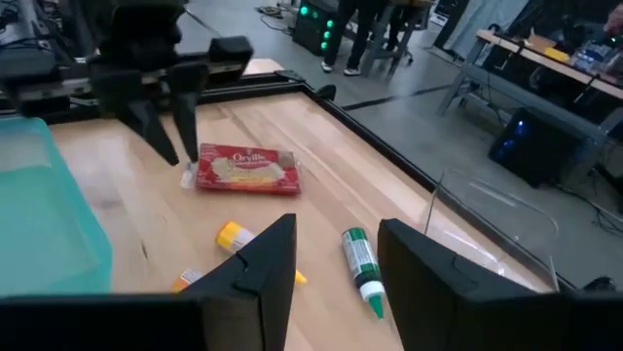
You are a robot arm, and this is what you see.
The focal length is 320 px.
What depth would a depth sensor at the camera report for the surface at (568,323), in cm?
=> Judging by eye, the surface at (568,323) is 3.6 cm from the camera.
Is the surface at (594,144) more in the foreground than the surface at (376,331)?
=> no
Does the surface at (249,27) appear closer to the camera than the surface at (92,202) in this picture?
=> no
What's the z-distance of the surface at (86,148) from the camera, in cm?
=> In this image, the depth of the surface at (86,148) is roughly 46.6 cm.
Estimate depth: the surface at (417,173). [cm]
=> From the lens, the surface at (417,173) is about 62.5 cm away.
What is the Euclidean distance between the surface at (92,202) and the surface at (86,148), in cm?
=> The real-world distance between the surface at (92,202) and the surface at (86,148) is approximately 11.4 cm.
